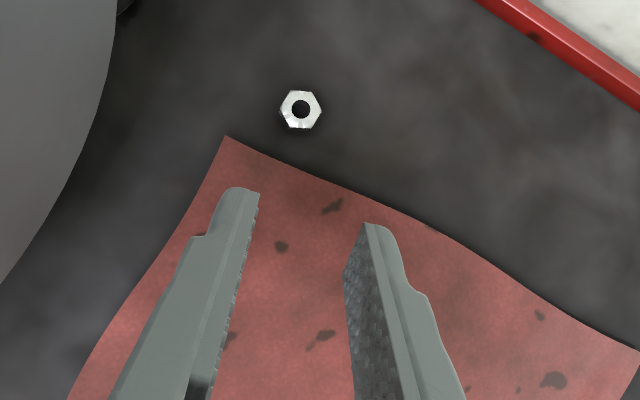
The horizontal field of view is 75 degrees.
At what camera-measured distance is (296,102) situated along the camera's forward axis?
0.19 meters

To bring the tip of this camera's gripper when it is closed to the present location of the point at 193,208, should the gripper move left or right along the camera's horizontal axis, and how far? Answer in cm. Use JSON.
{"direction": "left", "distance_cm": 5.0}

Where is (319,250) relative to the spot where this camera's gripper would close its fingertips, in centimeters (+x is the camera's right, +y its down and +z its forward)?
(0.5, 1.8, 4.8)

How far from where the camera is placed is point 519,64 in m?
0.22

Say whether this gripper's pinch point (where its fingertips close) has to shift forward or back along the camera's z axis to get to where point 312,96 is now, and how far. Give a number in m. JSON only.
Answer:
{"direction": "forward", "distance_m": 0.044}

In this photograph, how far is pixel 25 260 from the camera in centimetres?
17.8

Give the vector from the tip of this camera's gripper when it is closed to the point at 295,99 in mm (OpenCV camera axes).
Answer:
(-6, -52, 43)

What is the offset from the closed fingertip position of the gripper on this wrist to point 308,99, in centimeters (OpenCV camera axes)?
(0.0, -5.2, 4.4)

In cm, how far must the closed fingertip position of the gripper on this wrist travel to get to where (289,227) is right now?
4.6

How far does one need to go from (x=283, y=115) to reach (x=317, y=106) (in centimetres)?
1.6

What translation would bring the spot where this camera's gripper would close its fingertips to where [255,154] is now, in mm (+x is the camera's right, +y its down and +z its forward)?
(-24, -27, 43)

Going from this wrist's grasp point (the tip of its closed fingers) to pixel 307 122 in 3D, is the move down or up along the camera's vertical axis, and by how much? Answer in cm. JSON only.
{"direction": "up", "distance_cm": 4.1}

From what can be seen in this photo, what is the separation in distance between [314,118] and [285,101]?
0.01 m

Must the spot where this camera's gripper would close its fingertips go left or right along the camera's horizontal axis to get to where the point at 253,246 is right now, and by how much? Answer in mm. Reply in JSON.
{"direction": "left", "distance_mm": 25}

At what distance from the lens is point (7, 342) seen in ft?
0.58

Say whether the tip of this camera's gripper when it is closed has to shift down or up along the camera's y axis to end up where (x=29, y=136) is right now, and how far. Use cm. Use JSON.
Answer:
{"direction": "up", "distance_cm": 2.3}

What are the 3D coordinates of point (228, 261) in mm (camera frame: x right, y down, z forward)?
(-20, 14, 93)

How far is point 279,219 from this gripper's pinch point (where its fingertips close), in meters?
0.05

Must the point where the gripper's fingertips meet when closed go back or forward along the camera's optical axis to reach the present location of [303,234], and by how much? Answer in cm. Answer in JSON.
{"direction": "forward", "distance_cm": 4.6}

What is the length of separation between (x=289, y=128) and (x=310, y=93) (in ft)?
0.06
